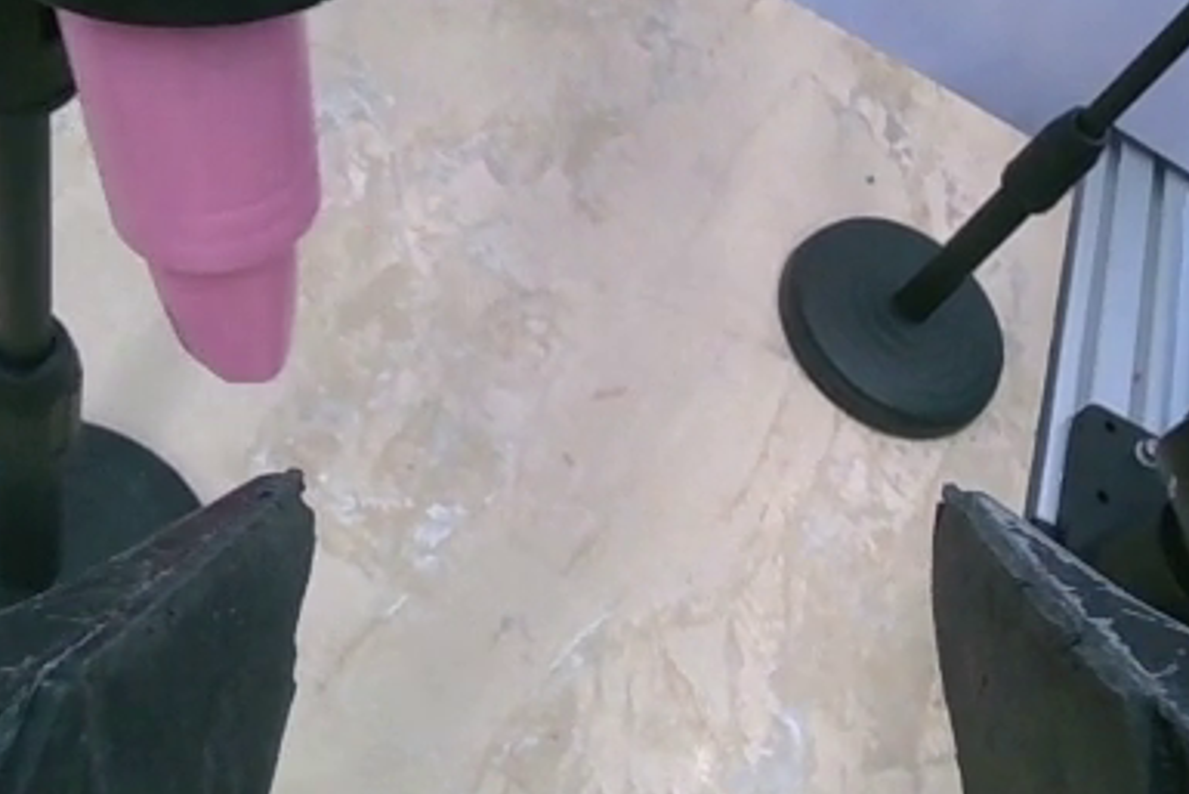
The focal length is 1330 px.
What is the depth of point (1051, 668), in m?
0.103
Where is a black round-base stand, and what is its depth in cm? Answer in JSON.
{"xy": [906, 372], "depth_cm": 57.5}
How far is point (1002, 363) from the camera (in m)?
0.624
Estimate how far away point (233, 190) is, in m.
0.200
